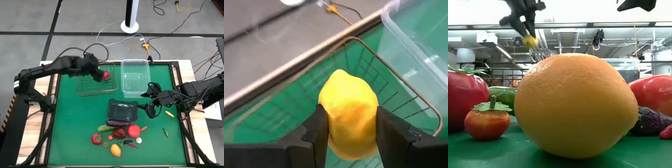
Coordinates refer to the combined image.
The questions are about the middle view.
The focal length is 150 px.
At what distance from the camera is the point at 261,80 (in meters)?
0.391

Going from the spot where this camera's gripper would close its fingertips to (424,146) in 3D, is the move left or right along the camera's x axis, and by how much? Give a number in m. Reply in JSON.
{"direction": "right", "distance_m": 0.019}

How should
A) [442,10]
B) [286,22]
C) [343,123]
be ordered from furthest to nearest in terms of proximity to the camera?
[286,22] > [442,10] > [343,123]

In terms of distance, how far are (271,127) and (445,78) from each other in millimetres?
367

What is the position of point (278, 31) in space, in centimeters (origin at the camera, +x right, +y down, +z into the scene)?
(-56.7, -51.2, 149.3)

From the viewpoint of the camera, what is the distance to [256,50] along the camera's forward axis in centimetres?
143.2

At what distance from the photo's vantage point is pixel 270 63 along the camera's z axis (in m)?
1.368

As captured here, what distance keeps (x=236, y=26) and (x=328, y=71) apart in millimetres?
1617

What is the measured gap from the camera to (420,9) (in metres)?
0.361

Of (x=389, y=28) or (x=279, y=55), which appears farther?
(x=279, y=55)

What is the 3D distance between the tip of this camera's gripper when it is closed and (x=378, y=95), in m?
0.282

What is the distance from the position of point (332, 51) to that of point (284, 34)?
4.035 feet

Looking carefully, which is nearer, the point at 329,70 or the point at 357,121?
the point at 357,121

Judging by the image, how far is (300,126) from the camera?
74 millimetres

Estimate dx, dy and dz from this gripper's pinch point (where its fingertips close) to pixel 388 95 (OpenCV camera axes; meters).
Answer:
(0.119, 0.008, 0.265)

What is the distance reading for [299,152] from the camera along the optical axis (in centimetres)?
4.7

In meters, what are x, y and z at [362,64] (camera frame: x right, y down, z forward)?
(0.072, -0.053, 0.406)

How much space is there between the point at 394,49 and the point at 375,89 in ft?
0.376

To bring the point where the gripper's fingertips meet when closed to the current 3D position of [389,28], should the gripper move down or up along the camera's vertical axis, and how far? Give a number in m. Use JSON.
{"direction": "up", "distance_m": 0.119}

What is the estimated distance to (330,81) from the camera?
112mm

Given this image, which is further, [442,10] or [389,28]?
[442,10]

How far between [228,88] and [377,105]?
1.554 metres

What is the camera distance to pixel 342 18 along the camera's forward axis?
1.493 metres

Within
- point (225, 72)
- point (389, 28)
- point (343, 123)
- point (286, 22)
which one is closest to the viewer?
point (343, 123)

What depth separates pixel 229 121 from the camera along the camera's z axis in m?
0.373

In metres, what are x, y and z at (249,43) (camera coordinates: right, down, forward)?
(-0.839, -0.396, 1.468)

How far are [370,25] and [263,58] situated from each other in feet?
4.045
